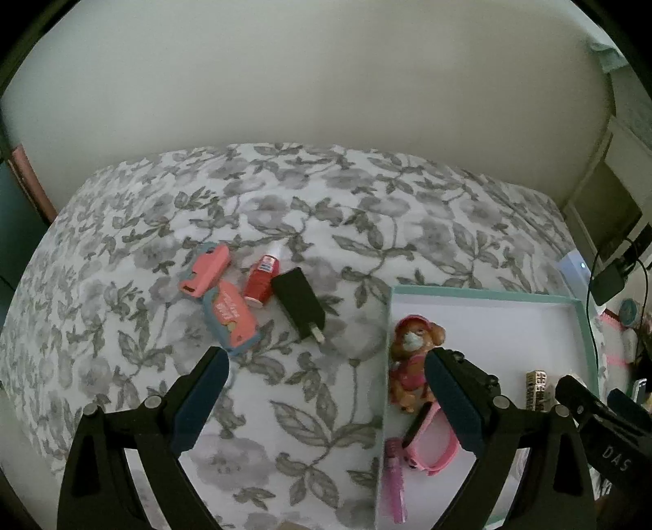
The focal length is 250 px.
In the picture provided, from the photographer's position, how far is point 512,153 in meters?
0.35

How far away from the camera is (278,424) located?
0.607 ft

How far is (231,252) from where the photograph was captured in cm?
27.8

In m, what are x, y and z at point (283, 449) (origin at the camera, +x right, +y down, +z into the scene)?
(-0.035, 0.142, 0.173)

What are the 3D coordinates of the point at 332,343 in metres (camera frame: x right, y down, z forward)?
(0.007, 0.058, 0.224)

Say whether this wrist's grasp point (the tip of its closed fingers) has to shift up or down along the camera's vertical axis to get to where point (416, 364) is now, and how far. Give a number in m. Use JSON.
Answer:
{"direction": "down", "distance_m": 0.030}

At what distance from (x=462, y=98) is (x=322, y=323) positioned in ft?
1.46

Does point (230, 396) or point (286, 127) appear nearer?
point (230, 396)

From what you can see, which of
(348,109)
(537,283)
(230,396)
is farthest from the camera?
(348,109)

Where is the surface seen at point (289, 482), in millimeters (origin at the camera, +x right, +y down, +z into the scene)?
(-30, 168, 156)

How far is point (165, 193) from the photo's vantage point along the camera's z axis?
35.8 centimetres

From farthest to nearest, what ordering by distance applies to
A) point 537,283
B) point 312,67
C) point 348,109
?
point 348,109 > point 312,67 > point 537,283

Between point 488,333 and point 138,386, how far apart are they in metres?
0.37

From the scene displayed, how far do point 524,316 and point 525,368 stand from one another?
63mm

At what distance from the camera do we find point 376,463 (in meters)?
0.16

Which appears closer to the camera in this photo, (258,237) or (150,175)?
(258,237)

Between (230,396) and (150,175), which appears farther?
(150,175)

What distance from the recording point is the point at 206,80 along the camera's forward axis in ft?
1.11

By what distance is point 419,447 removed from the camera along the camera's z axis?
0.545 ft

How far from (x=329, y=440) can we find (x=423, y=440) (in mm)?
80

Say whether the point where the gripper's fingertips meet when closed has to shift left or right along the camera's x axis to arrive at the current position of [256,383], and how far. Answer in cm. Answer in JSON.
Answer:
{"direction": "left", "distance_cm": 6.1}

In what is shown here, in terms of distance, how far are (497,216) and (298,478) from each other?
0.42 m

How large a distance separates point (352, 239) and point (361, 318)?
9.4cm

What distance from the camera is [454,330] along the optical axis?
22.2 cm

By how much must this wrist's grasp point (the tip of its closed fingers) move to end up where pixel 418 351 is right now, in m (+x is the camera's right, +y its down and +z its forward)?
(0.073, 0.021, 0.050)

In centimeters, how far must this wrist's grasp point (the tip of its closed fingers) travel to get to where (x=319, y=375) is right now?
9.2

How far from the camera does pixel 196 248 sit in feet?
0.94
